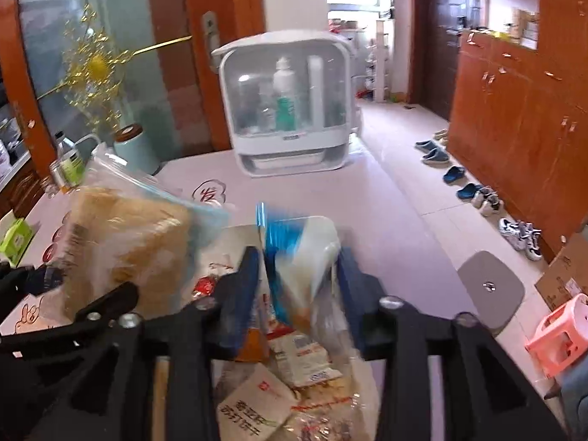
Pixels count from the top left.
Which way across the photo must the grey stool at pixel [493, 287] be dragged so that it reaches the white appliance at pixel [285, 83]? Answer right or left.
left
in the picture, is the white appliance at pixel [285, 83] down or up relative to the grey stool at pixel [493, 287]?
up
is the white appliance at pixel [285, 83] too wide for a gripper opening of 11 centimetres?
yes
